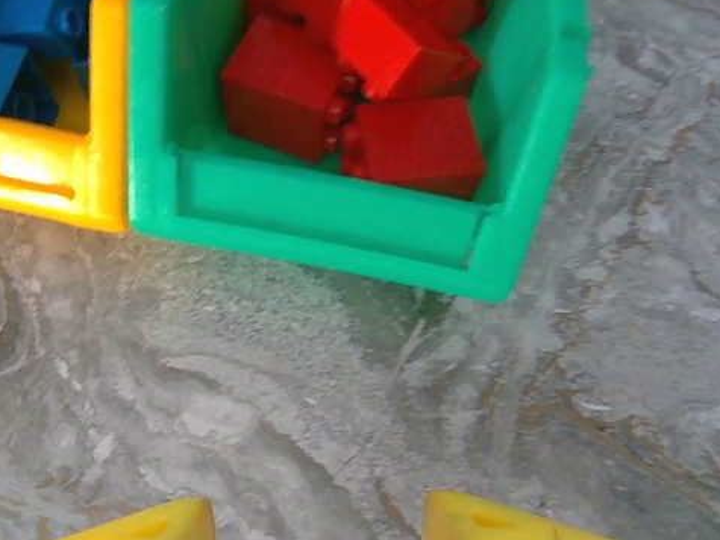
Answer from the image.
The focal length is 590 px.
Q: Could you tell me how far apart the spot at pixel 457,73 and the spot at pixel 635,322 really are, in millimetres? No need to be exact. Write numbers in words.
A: one hundred eleven millimetres
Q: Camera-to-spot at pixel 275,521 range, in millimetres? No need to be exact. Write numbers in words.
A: one hundred seventy-six millimetres
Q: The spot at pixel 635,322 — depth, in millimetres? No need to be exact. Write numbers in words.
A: two hundred fifteen millimetres
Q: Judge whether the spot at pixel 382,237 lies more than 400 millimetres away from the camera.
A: no
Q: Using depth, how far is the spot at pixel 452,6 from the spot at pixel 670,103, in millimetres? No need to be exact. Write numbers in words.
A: one hundred twelve millimetres
